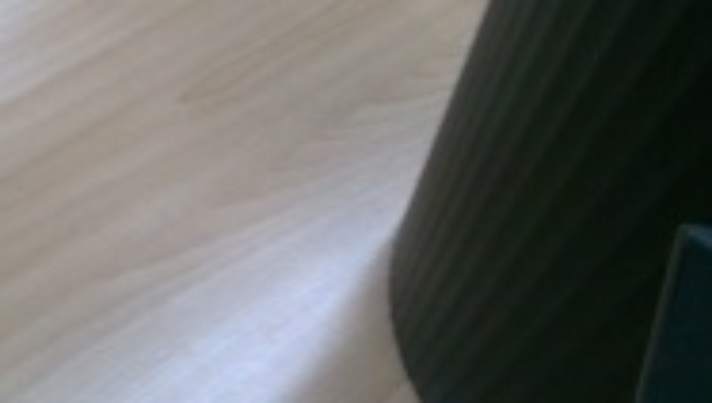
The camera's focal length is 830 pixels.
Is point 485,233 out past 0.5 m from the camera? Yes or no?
No.
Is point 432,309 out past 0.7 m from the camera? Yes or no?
No.
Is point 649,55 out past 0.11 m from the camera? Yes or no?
Yes.
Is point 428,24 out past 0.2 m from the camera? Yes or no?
Yes.
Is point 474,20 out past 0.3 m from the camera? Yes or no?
Yes.
